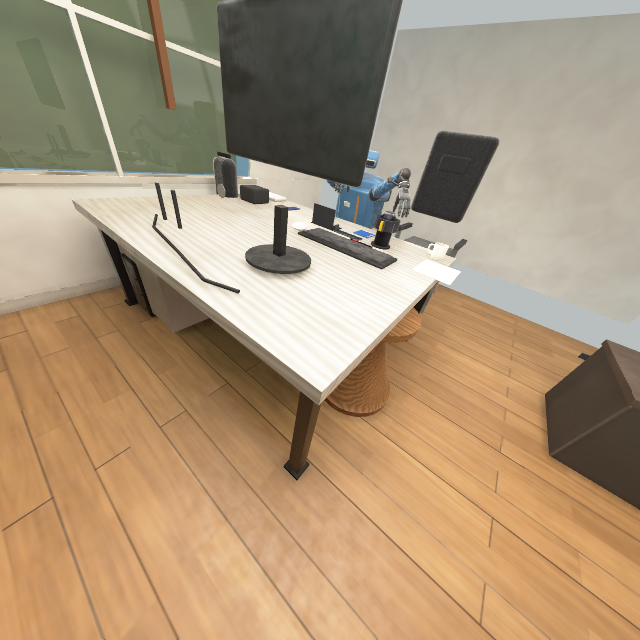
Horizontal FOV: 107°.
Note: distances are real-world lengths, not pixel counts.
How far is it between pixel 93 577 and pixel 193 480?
354 millimetres

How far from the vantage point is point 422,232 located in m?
4.122

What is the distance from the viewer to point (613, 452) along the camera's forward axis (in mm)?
1181

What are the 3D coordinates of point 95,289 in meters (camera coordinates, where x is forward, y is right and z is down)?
(1.950, -1.874, -0.255)

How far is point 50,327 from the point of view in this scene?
1.588m

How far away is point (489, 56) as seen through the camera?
2880mm

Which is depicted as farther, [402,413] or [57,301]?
[57,301]

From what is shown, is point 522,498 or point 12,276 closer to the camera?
point 522,498

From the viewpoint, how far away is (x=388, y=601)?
83.6cm

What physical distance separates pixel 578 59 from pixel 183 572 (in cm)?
520.5

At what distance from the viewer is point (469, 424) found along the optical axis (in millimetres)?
1474

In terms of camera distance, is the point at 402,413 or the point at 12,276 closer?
the point at 402,413

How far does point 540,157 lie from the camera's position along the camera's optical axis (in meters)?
2.949

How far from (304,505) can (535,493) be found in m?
1.195

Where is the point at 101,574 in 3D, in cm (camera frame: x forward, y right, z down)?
(78.8, -73.7, 85.8)

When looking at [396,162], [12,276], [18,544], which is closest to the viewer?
[18,544]

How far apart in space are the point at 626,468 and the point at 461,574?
41.25 inches

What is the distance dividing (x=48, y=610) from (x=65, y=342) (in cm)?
135.7

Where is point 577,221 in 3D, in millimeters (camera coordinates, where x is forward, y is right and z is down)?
(2970, 3273, -1252)

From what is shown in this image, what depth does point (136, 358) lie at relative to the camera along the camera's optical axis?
58.81 inches

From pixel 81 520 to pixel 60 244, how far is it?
1.803m

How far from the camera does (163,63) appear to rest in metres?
1.586

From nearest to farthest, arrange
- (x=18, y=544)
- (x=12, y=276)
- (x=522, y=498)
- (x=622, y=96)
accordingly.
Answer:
(x=18, y=544) → (x=522, y=498) → (x=12, y=276) → (x=622, y=96)
